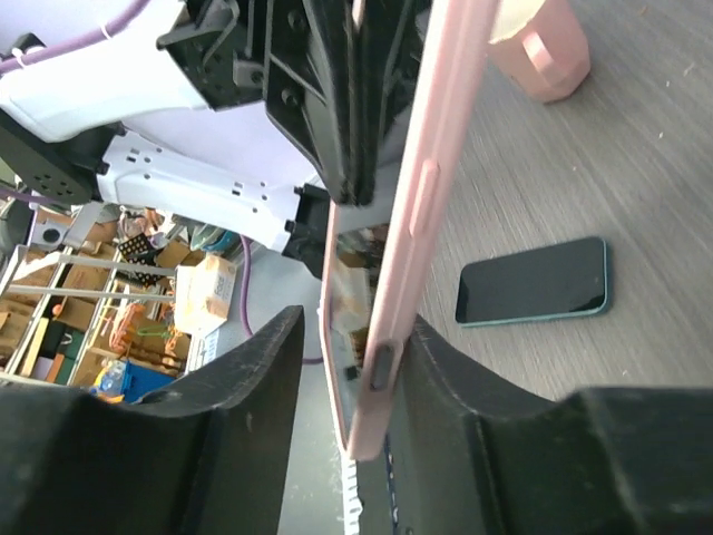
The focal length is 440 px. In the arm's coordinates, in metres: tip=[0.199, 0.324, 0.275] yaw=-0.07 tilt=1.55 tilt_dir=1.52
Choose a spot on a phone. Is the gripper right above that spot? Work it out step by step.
Phone: at (555, 281)
Where the gripper would land: (614, 463)
Offset right in the picture ≈ 0.004 m
Offset up in the picture ≈ 0.147 m
Picture right, in the arm's axes = (cos(yaw), sin(yaw)) = (cos(-0.07), sin(-0.07)) = (0.998, -0.070)
Picture up, in the arm's axes = (-sin(yaw), cos(yaw)) = (0.070, 0.998)
Move = offset right × picture right + offset up × picture up = 0.004 × (0.998, -0.070) + 0.147 × (0.070, 0.998) = (0.014, 0.146) m
New position = tip + move = (0.199, 0.324) + (0.014, 0.146) = (0.213, 0.470) m
Distance to move = √(0.014² + 0.146²) = 0.147 m
Lined up (within 0.02 m)? 0.147 ≥ 0.02, so no
